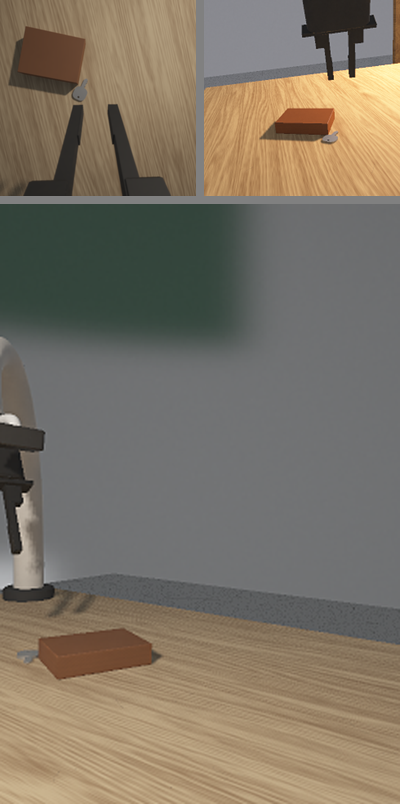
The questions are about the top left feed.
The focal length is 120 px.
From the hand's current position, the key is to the left.
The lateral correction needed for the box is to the left.
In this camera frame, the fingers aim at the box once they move up.
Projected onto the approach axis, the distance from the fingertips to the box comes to 12 centimeters.
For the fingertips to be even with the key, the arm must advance 11 centimeters.
